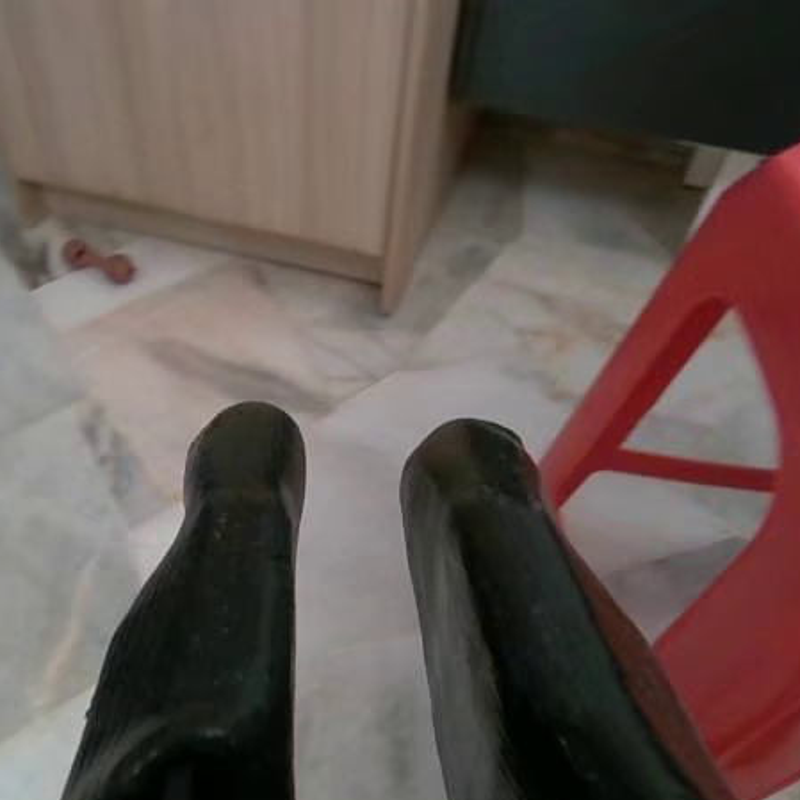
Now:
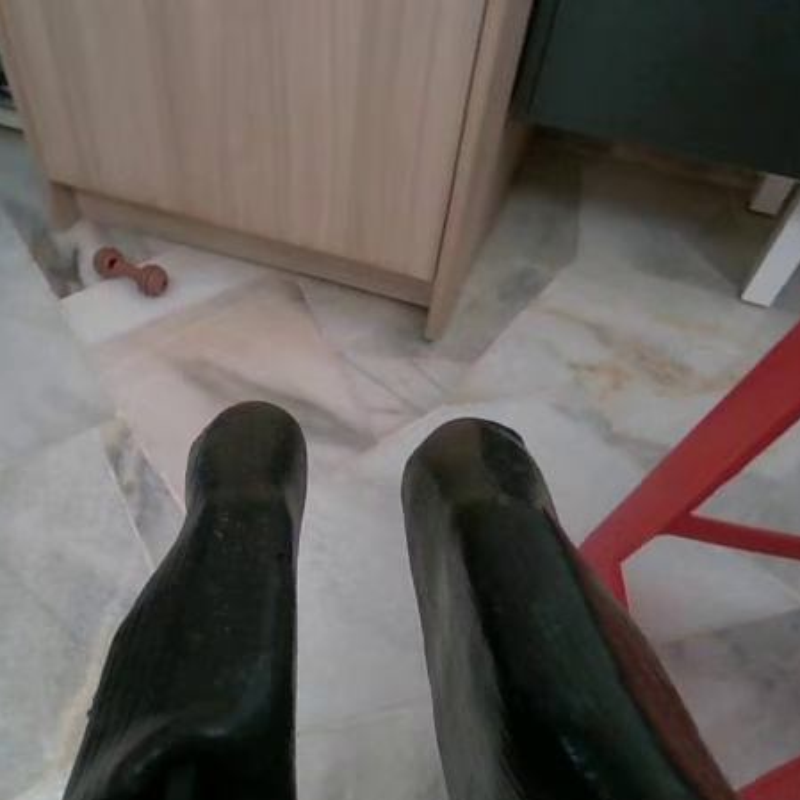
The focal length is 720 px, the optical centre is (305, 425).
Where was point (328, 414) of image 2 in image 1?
[290, 384]
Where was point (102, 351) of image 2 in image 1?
[73, 336]
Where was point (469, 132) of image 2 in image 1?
[406, 111]
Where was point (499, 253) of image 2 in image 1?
[449, 233]
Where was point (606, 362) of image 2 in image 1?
[551, 327]
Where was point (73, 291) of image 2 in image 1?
[43, 282]
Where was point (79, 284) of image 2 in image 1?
[48, 275]
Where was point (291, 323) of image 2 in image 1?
[253, 303]
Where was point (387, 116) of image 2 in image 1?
[330, 100]
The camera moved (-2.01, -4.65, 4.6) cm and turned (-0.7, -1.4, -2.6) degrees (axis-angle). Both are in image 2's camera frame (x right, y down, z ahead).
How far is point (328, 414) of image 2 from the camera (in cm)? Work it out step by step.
Match in image 1: (290, 384)
Lens distortion: small
Corrected for the turn = (290, 384) rotated by (0.7, 1.4, 2.6) degrees = (310, 375)
Disparity in y = 375 − 414 = -39 px
Pixels from centre = 375 − 425 = -50 px
Depth = (focal length × move down − pixels from centre × move ahead) / disparity = (720 × (-4.65) − (-50) × 4.6) / (-39) = (-3348 − (-230)) / (-39) = -3118 / (-39) = 79.9 cm
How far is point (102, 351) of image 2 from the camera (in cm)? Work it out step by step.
Match in image 1: (73, 336)
Lens distortion: small
Corrected for the turn = (73, 336) rotated by (0.7, 1.4, 2.6) degrees = (96, 318)
Disparity in y = 318 − 351 = -33 px
Pixels from centre = 318 − 425 = -107 px
Depth = (focal length × move down − pixels from centre × move ahead) / disparity = (720 × (-4.65) − (-107) × 4.6) / (-33) = (-3348 − (-492.2)) / (-33) = -2855.8 / (-33) = 86.5 cm
